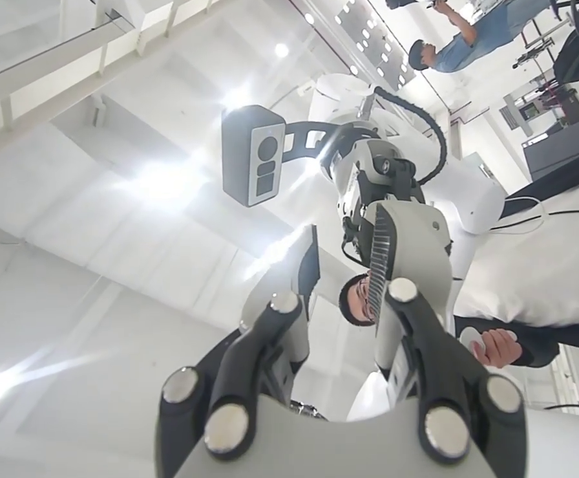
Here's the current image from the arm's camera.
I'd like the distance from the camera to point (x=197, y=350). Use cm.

537.9

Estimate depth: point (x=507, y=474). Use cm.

5.2

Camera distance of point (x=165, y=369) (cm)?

522.6

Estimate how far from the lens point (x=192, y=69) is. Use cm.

573.5

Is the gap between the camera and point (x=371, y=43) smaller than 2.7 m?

no

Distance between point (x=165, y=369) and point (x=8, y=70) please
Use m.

4.622

